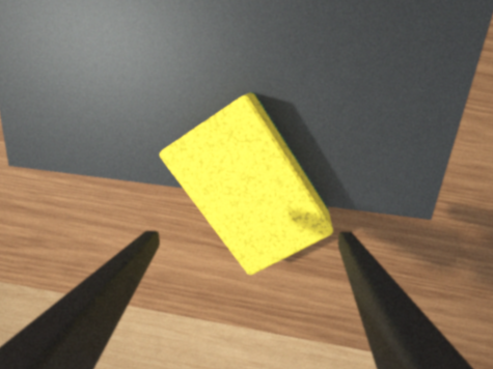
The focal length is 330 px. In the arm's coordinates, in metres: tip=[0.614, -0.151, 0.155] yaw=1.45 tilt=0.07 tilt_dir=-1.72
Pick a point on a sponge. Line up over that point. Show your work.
Sponge: pixel (249, 185)
Going straight down, the gripper lands at: (264, 183)
Gap right in the image ≈ -0.010 m
Gap up in the image ≈ -0.002 m
Image right, in the arm's axes = (cos(yaw), sin(yaw)) = (cos(1.45), sin(1.45)) = (0.121, 0.993)
Image up, in the arm's axes = (-sin(yaw), cos(yaw)) = (-0.993, 0.121)
Move = gap right * image right + gap up * image up = -0.010 * (0.121, 0.993) + (-0.002) * (-0.993, 0.121) = (0.001, -0.010) m
Target = tip + move = (0.614, -0.151) + (0.001, -0.010) = (0.615, -0.161) m
Distance to move = sqrt(0.001^2 + (-0.010)^2) = 0.010 m
Already lined up (within 0.02 m)? 0.010 < 0.02, so yes
